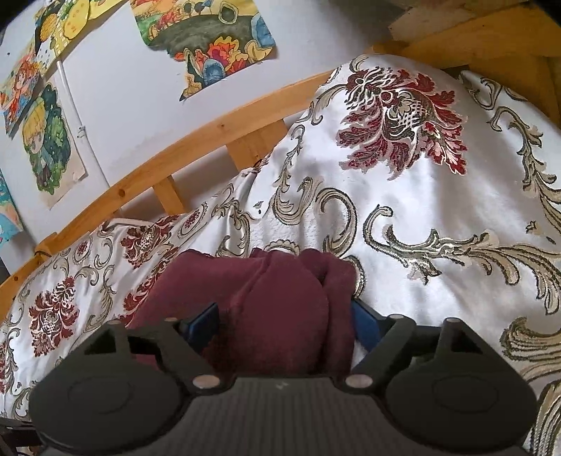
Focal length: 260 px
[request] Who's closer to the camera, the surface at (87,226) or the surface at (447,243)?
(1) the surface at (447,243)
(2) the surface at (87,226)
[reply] 1
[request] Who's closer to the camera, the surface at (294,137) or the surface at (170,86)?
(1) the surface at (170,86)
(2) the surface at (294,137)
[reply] 2
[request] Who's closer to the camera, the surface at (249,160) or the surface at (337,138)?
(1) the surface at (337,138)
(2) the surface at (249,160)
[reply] 1
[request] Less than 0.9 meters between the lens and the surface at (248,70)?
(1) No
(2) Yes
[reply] 2
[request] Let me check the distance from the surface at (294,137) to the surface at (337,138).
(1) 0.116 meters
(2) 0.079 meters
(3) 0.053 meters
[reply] 1
